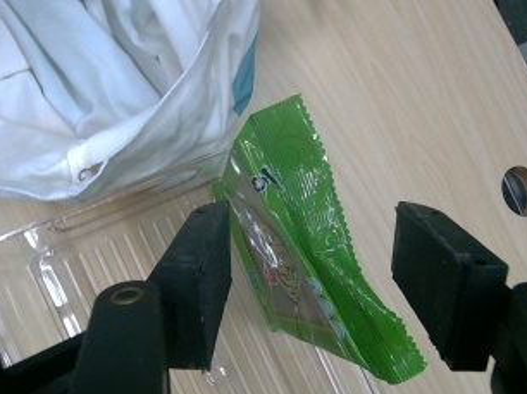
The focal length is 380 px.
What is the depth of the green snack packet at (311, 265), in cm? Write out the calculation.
True span ≈ 10.5 cm
Edge pixels: (245, 125), (358, 365)
Span in the image = √((358 − 245)² + (365 − 125)²) = 265 px
Depth = focal length × true span ÷ span in the image = 380 × 10.5 ÷ 265 = 15.1 cm
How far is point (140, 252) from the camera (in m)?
0.262
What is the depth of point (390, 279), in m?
0.307
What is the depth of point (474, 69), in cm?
36.4
